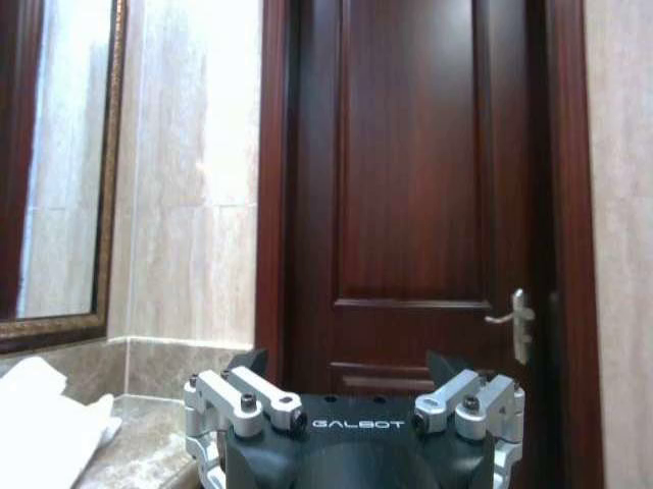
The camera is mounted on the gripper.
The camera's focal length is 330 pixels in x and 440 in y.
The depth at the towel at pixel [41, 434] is 54.3 centimetres.
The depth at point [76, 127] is 104.1 centimetres.
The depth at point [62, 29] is 107.7 centimetres.
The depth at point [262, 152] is 90.9 centimetres.
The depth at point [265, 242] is 88.8 centimetres.
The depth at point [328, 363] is 95.9 centimetres.
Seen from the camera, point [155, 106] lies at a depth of 101.4 centimetres.
